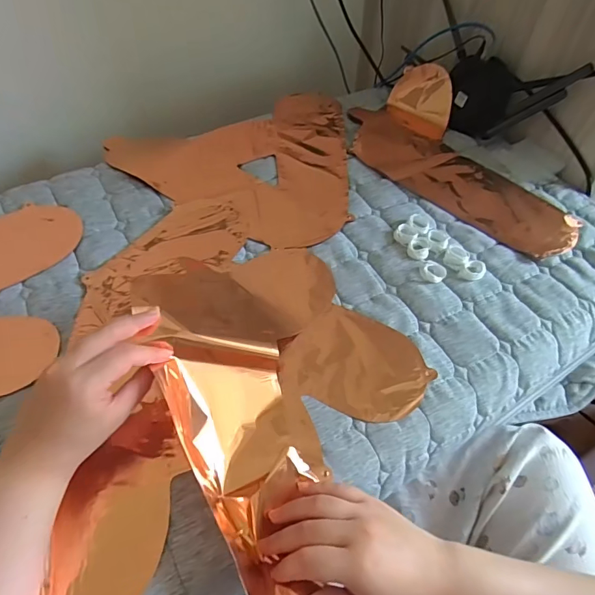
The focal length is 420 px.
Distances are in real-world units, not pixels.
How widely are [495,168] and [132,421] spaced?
0.61 m

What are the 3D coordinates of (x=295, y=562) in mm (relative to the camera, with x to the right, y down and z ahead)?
(-1, 201, 313)

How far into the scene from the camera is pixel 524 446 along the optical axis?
53.0cm

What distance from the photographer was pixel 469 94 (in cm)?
68.5

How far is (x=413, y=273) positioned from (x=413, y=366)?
133 mm

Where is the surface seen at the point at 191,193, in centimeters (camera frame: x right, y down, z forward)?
(-15.0, -14.8, 61.4)

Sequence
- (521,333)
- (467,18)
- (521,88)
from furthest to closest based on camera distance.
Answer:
1. (467,18)
2. (521,88)
3. (521,333)

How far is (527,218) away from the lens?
1.976 feet

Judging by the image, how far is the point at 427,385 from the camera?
0.43 m

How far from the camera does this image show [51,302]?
0.50 m

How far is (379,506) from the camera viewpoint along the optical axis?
0.35 m

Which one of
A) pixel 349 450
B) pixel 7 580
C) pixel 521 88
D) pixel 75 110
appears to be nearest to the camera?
pixel 7 580

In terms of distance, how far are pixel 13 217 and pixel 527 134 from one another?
75.8cm

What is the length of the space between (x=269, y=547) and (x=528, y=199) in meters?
0.58

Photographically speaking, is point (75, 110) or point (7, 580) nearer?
point (7, 580)

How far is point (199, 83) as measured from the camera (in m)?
0.85

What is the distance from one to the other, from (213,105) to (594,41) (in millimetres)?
647

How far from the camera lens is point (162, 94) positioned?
2.759ft

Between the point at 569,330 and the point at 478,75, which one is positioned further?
the point at 478,75

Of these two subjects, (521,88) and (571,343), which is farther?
(521,88)

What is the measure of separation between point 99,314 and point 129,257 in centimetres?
9.1

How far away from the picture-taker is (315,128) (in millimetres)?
711

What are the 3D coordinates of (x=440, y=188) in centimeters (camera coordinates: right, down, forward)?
(21.5, -16.3, 63.3)
